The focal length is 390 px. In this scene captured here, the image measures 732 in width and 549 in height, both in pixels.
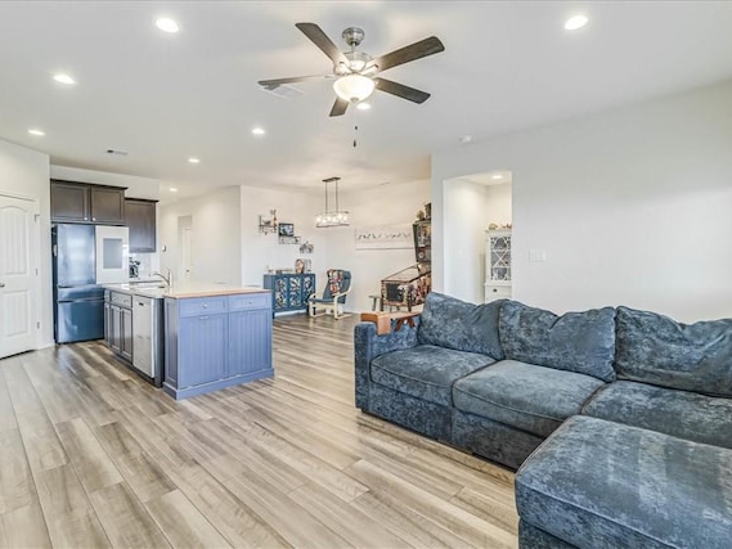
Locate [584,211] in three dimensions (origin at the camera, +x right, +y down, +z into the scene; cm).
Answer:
(245, -70, 434)

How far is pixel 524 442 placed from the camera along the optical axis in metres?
2.18

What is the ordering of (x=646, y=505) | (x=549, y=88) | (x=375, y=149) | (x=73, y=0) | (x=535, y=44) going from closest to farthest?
(x=646, y=505) < (x=73, y=0) < (x=535, y=44) < (x=549, y=88) < (x=375, y=149)

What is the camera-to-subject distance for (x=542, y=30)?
2.61 meters

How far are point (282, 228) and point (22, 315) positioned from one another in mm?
4801

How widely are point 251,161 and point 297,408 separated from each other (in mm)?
4207

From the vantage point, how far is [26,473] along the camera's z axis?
7.47ft

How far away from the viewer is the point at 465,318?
3.15m

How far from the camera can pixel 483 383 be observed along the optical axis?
238cm

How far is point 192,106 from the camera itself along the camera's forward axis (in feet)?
12.6

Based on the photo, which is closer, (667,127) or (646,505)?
(646,505)

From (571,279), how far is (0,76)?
18.9 feet

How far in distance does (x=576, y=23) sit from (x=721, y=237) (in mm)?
2533

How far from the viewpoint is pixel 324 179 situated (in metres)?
7.46

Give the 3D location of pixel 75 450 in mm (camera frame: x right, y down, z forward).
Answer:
(-1916, 1163, 2547)

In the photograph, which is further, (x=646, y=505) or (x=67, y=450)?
(x=67, y=450)

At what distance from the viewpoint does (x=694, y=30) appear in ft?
8.68

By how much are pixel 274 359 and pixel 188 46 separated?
3.38 meters

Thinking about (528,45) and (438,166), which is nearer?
(528,45)

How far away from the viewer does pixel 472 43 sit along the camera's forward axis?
2.75m

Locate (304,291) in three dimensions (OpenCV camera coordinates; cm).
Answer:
(-140, 39, 879)

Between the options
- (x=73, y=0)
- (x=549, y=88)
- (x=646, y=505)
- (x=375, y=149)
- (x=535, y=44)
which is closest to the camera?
(x=646, y=505)

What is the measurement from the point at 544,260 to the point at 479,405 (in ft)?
9.51
